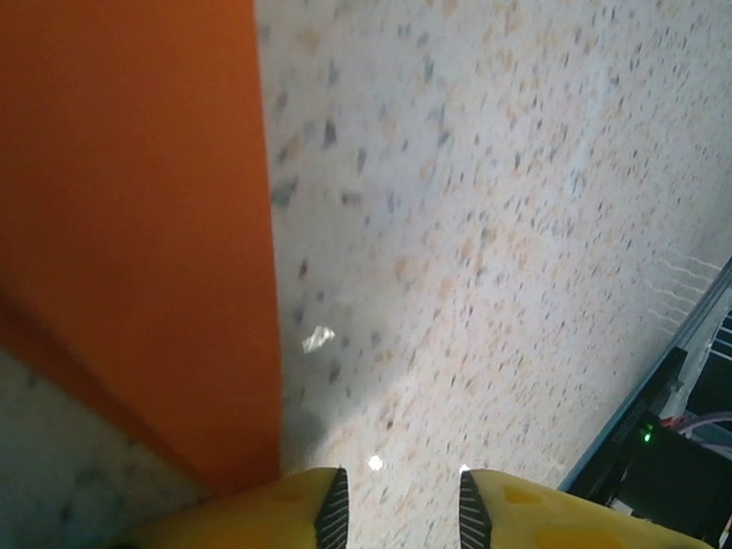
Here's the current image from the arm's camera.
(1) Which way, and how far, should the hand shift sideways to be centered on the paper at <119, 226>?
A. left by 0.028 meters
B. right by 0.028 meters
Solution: A
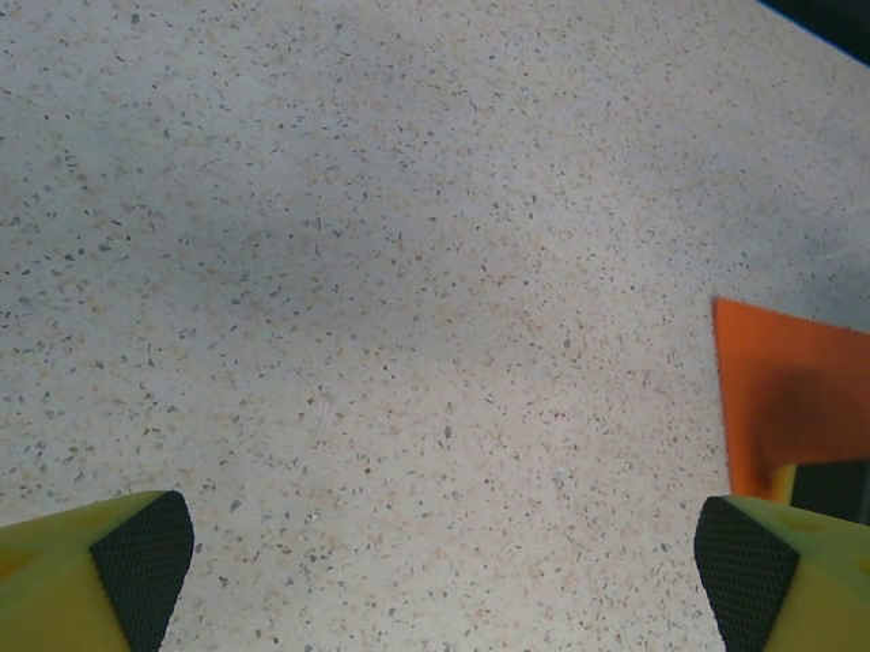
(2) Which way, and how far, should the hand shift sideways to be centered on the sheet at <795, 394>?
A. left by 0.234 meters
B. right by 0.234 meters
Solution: B
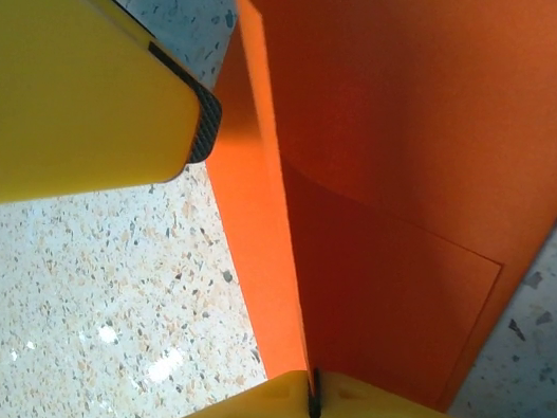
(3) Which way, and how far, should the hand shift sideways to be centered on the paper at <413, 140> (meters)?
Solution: right by 0.020 meters
